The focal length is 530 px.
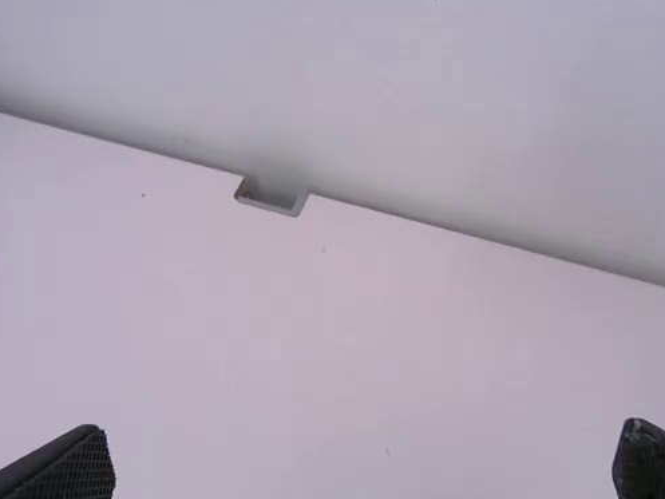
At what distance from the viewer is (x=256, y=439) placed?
1.188 feet

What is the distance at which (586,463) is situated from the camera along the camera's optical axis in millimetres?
353

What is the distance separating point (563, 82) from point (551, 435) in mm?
248

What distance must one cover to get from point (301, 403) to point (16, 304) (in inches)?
9.50

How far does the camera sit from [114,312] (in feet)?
1.378

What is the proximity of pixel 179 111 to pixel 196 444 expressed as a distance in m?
0.303

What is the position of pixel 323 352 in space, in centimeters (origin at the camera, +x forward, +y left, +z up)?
(40.1, 0.7, -7.9)

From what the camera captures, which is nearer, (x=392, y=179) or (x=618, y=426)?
(x=618, y=426)

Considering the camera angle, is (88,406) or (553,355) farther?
(553,355)

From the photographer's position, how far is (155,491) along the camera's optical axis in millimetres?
341

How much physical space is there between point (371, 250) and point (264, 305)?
4.14 inches

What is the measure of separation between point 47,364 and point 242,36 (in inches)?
11.32

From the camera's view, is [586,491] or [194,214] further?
[194,214]

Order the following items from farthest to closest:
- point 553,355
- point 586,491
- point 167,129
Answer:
point 167,129 > point 553,355 > point 586,491

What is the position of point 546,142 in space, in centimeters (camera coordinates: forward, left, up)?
(39.4, -16.3, 8.2)

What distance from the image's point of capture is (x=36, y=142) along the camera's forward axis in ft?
1.747

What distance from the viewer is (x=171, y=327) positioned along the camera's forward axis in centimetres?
41.3

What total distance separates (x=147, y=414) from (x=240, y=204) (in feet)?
0.663

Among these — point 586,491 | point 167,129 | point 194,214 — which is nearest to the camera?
point 586,491

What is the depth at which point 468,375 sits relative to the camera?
1.286 ft

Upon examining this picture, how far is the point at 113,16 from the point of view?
0.439 metres

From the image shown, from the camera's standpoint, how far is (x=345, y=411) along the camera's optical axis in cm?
37.4

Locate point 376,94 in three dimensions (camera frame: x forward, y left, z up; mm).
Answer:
(412, -35, 121)
